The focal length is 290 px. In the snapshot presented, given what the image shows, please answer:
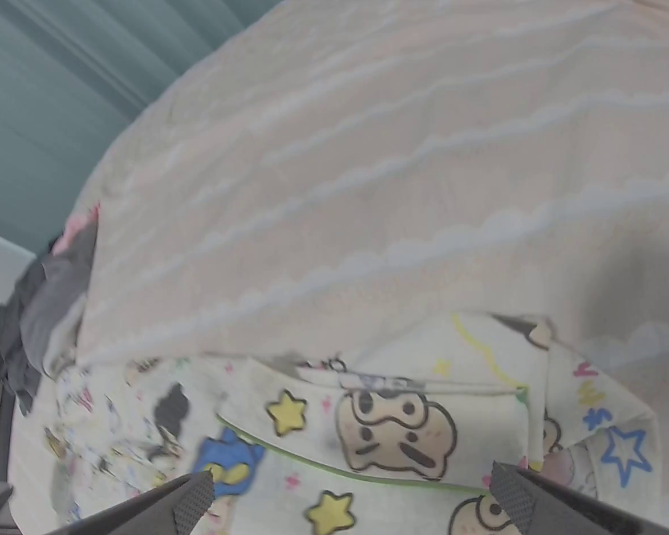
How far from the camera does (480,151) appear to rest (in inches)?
6.86

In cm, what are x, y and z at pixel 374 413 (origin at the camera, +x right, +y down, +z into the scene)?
(1.5, 5.4, 10.2)

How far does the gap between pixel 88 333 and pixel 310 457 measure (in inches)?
17.36

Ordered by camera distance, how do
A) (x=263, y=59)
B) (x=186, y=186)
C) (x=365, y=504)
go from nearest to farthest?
1. (x=365, y=504)
2. (x=186, y=186)
3. (x=263, y=59)

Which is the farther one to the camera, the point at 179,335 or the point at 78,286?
the point at 78,286

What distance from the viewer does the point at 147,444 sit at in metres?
0.18

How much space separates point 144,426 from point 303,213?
0.696 feet

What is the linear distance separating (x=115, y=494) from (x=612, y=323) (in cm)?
37.0

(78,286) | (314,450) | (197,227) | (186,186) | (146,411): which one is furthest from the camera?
(78,286)

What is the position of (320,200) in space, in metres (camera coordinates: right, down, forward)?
(-0.010, -0.050, 0.222)

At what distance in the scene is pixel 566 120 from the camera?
15.4 centimetres

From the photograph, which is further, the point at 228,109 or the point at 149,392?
the point at 228,109

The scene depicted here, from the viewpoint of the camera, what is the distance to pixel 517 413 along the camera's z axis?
0.08 meters

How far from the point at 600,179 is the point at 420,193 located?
106 millimetres

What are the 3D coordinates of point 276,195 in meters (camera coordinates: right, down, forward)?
(-0.049, -0.061, 0.252)

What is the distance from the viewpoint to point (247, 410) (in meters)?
0.14

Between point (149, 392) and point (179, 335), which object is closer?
point (149, 392)

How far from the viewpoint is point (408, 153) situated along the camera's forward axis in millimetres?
203

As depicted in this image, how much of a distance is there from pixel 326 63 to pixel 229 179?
0.19 m

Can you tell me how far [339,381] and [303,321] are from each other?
0.06 meters

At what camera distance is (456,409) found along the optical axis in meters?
0.09

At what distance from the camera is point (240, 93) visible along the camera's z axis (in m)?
0.44

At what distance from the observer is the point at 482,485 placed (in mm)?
79
